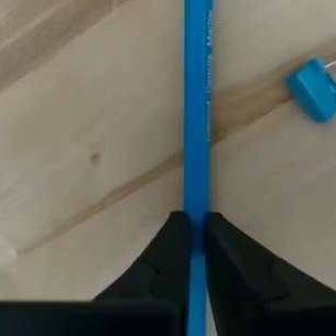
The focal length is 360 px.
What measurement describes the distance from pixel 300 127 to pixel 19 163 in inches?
3.33

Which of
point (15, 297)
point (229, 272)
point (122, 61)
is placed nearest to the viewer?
point (229, 272)

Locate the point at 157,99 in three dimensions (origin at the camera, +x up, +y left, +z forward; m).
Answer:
(0.020, 0.003, 0.102)

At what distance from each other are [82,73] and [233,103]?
0.144ft

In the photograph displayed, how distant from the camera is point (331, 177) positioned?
0.340 ft

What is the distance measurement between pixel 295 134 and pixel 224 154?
0.068ft

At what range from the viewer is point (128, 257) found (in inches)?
4.53

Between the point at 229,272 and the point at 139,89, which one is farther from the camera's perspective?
the point at 139,89

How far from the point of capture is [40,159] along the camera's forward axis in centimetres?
10.9

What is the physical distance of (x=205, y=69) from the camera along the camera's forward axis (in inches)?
3.80

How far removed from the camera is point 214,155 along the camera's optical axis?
10.5 centimetres

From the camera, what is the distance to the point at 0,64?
4.07 inches

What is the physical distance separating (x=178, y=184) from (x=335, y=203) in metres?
0.05

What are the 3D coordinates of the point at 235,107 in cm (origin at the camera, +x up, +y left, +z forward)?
(1.7, -1.9, 10.1)

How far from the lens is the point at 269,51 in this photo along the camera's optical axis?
0.317 feet

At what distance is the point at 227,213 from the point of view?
0.357 feet

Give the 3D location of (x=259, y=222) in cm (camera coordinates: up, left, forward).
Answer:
(-1.6, -2.8, 10.9)

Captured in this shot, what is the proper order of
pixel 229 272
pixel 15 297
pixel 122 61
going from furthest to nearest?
1. pixel 15 297
2. pixel 122 61
3. pixel 229 272

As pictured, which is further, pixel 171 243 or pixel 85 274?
pixel 85 274

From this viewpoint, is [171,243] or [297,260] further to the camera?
[297,260]

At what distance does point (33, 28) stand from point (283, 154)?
0.08 metres

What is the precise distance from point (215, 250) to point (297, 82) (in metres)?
0.05

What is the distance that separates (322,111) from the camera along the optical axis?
0.10 m
